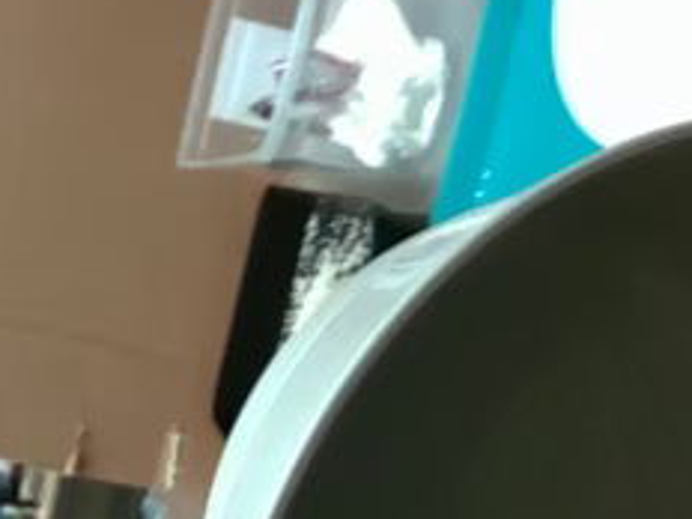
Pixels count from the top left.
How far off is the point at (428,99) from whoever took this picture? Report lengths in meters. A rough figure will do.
0.53 meters
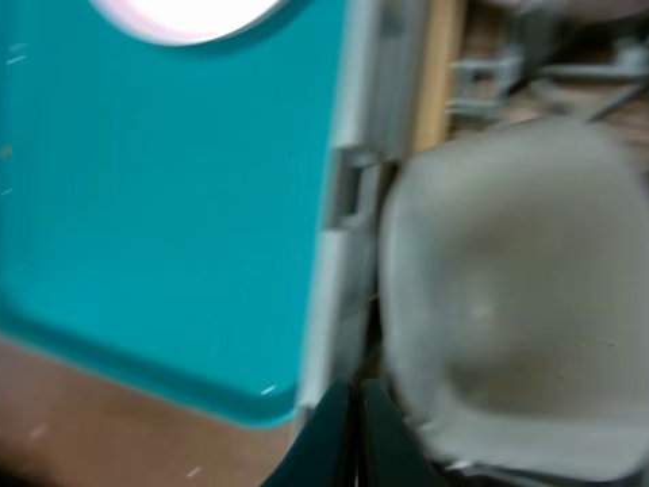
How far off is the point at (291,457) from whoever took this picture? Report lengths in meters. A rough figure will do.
0.06 meters
